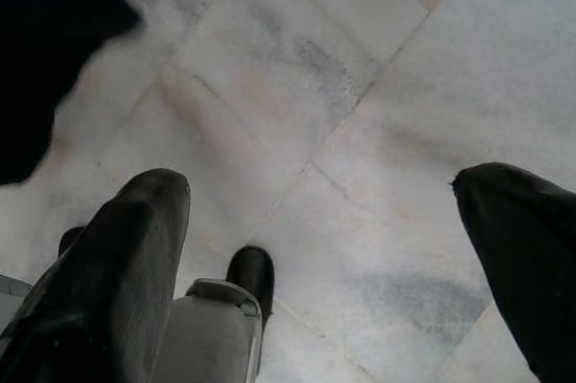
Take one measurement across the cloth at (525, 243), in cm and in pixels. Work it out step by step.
True span ≈ 3.5 cm
Edges: (525, 171), (525, 356)
Apparent span = 356 - 171 = 185 px
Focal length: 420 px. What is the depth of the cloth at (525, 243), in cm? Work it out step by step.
Distance from the camera = focal length * true span / apparent span = 420 * 3.5 / 185 = 7.9 cm
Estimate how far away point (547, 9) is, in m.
0.645
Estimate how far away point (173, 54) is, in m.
0.674
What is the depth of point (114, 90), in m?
0.674
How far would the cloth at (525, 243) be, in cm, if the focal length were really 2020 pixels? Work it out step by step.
Distance from the camera = focal length * true span / apparent span = 2020 * 3.5 / 185 = 38.2 cm
